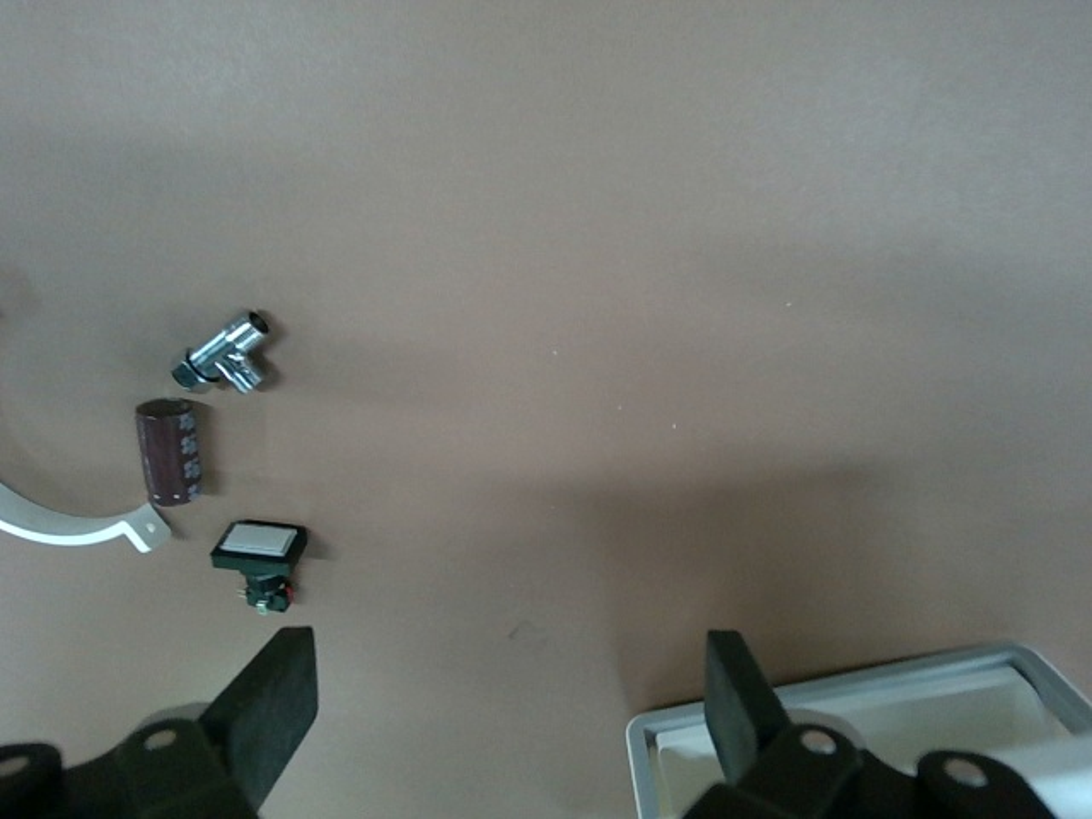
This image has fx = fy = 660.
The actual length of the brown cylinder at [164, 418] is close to 6 cm.
